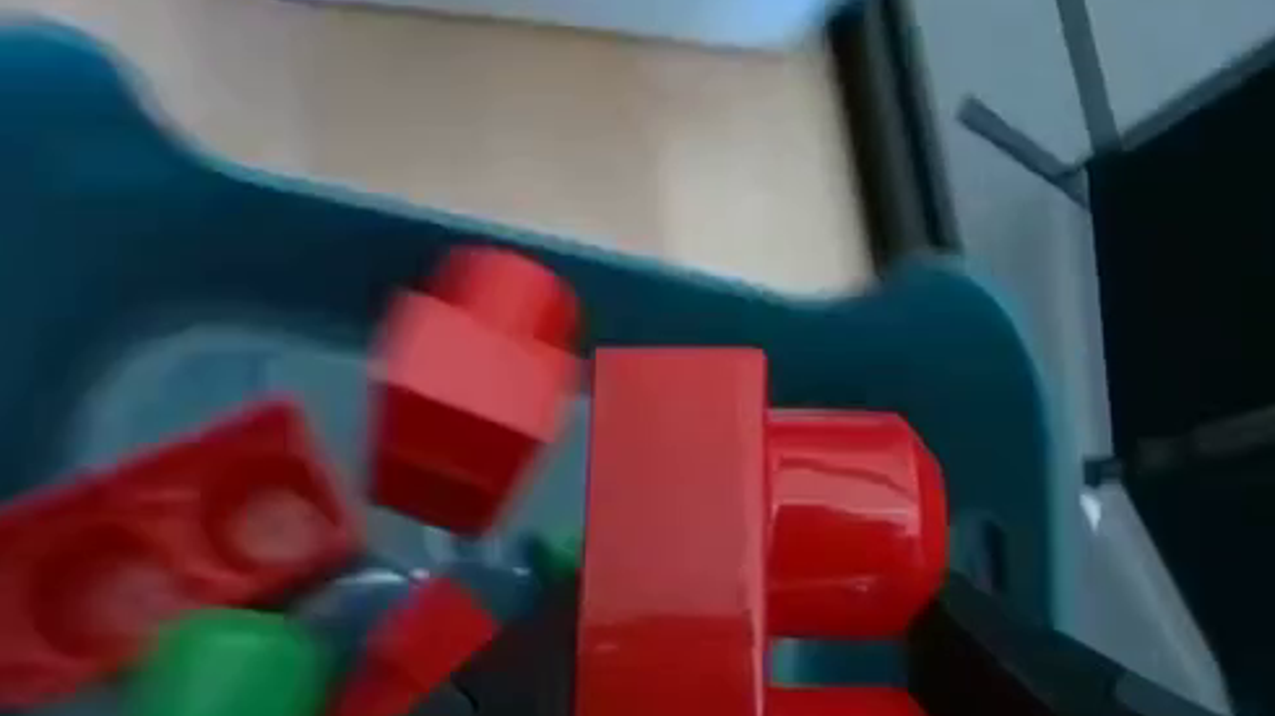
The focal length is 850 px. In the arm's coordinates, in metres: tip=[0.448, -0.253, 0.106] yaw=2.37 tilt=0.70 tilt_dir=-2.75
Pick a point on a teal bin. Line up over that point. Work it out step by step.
Teal bin: at (53, 246)
Spot straight below the gripper: (744, 600)
Error right in the image ≈ -0.106 m
Error up in the image ≈ 0.064 m
Image right, in the arm's axes = (cos(yaw), sin(yaw)) = (cos(2.37), sin(2.37)) = (-0.717, 0.697)
Image up, in the arm's axes = (-sin(yaw), cos(yaw)) = (-0.697, -0.717)
Move = error right × image right + error up × image up = -0.106 × (-0.717, 0.697) + 0.064 × (-0.697, -0.717) = (0.031, -0.120) m
Goal = tip + move = (0.448, -0.253) + (0.031, -0.120) = (0.479, -0.373) m
Length of the move = √(0.031² + (-0.120)²) = 0.124 m
Lined up already (within 0.02 m)? 0.124 ≥ 0.02, so no
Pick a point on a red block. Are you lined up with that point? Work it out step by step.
Red block: at (204, 527)
Spot straight below the gripper: (744, 600)
Error right in the image ≈ -0.076 m
Error up in the image ≈ 0.017 m
Image right, in the arm's axes = (cos(yaw), sin(yaw)) = (cos(2.37), sin(2.37)) = (-0.717, 0.697)
Image up, in the arm's axes = (-sin(yaw), cos(yaw)) = (-0.697, -0.717)
Move = error right × image right + error up × image up = -0.076 × (-0.717, 0.697) + 0.017 × (-0.697, -0.717) = (0.043, -0.065) m
Goal = tip + move = (0.448, -0.253) + (0.043, -0.065) = (0.491, -0.318) m
Length of the move = √(0.043² + (-0.065)²) = 0.078 m
Lined up (within 0.02 m)? 0.078 ≥ 0.02, so no
